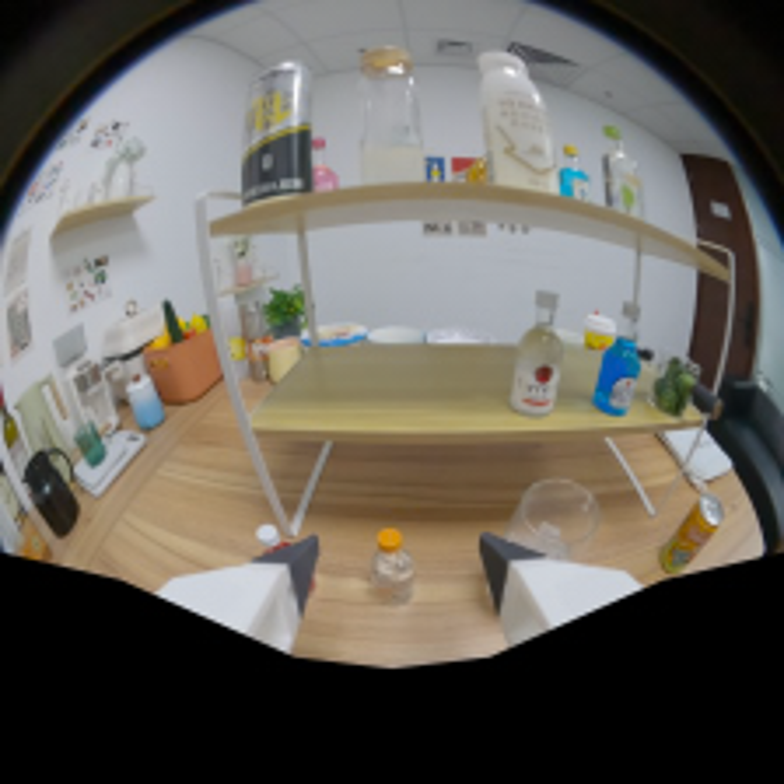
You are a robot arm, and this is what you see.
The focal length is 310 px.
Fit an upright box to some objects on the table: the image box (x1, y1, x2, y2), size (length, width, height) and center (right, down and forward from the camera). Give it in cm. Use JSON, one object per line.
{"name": "small bottle with orange cap", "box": [371, 528, 413, 606], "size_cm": [3.3, 2.4, 9.6], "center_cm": [0.1, 15.5, 22.4]}

